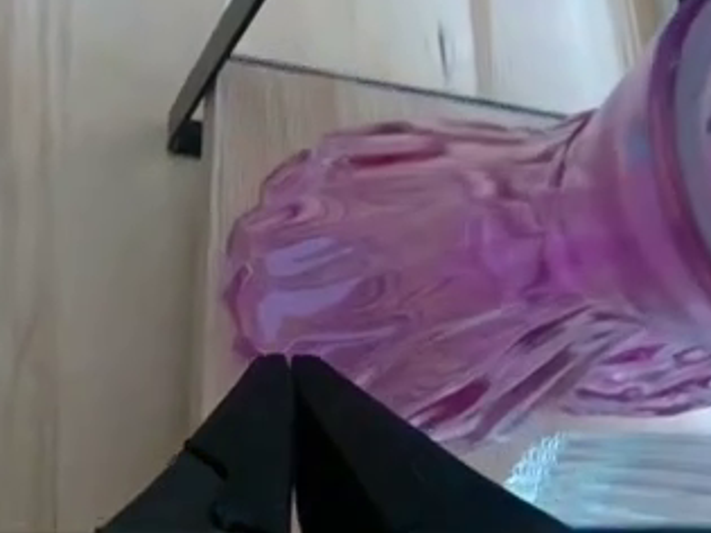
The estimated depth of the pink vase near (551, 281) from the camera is 0.13 m.
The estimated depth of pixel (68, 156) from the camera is 0.19 m.
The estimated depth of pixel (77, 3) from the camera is 0.20 m.
